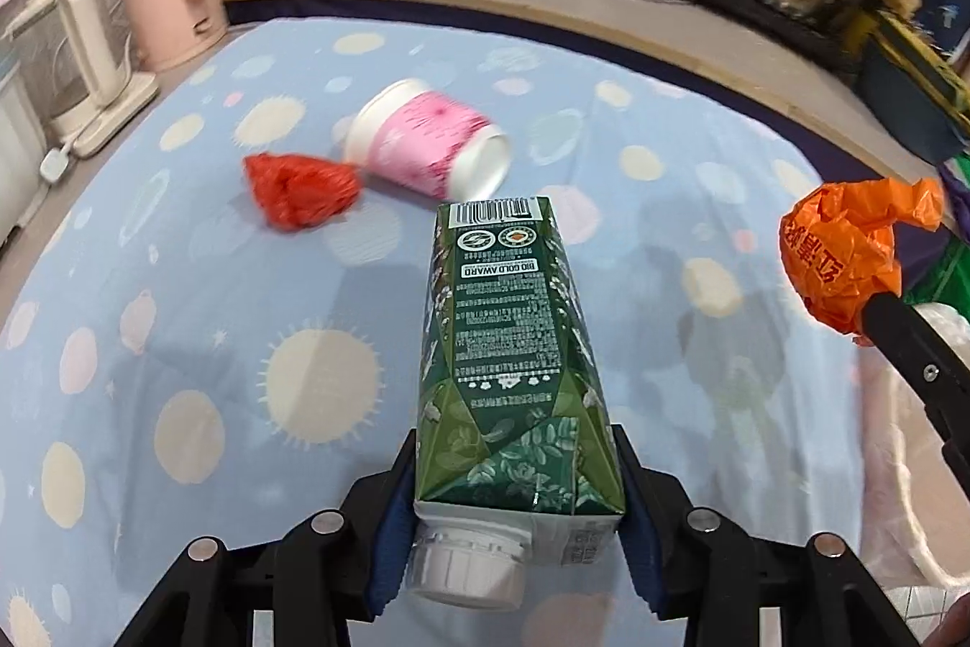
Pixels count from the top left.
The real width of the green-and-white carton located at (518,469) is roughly 4.2 centimetres.
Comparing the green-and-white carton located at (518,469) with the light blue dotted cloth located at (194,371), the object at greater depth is the light blue dotted cloth.
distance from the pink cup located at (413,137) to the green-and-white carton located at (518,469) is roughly 20.9 centimetres
